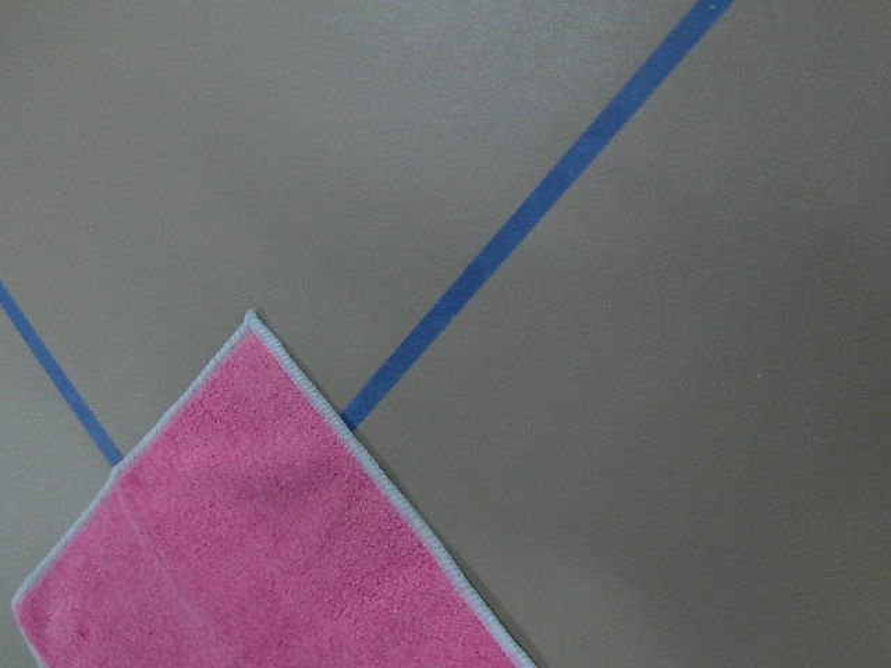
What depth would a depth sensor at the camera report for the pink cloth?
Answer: Roughly 30.8 cm.
